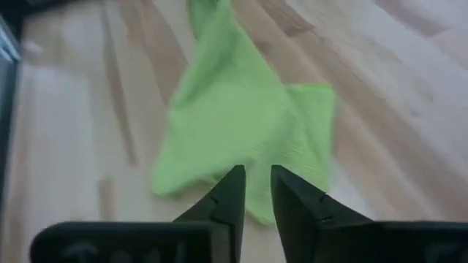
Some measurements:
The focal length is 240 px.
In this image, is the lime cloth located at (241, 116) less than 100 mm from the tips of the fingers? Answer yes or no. No.
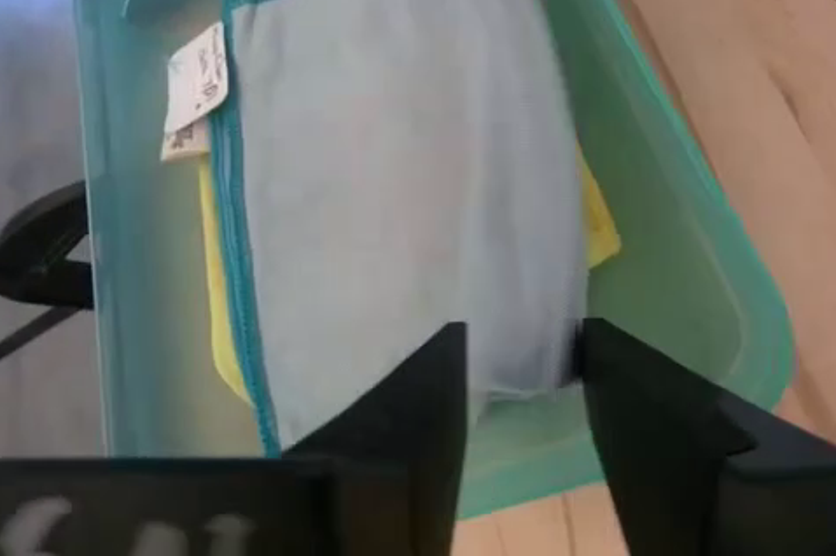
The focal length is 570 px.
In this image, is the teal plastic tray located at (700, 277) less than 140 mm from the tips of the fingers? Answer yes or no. Yes.
